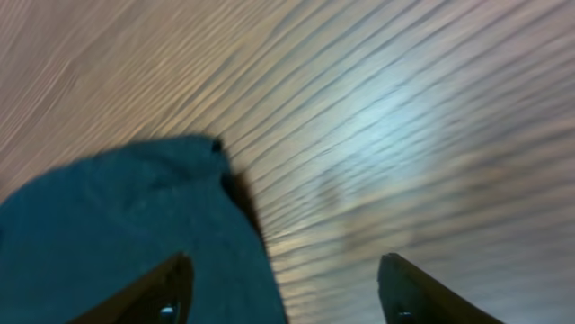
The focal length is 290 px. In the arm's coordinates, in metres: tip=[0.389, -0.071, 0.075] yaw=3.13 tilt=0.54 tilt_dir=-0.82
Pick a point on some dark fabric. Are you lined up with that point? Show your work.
Dark fabric: at (135, 205)
Where the gripper would land: (338, 215)
Offset right in the picture ≈ -0.164 m
Offset up in the picture ≈ -0.009 m, ignoring height (the point only appears above the landing spot because of the viewpoint)
Picture right, in the arm's axes = (cos(yaw), sin(yaw)) = (cos(3.13), sin(3.13)) = (-1.000, 0.012)
Picture up, in the arm's axes = (-sin(yaw), cos(yaw)) = (-0.012, -1.000)
Move = offset right · picture right + offset up · picture up = -0.164 · (-1.000, 0.012) + (-0.009) · (-0.012, -1.000) = (0.164, 0.007) m
New position = tip + move = (0.389, -0.071) + (0.164, 0.007) = (0.553, -0.064) m
Distance to move = √(0.164² + 0.007²) = 0.164 m
Lined up (within 0.02 m)? 0.164 ≥ 0.02, so no
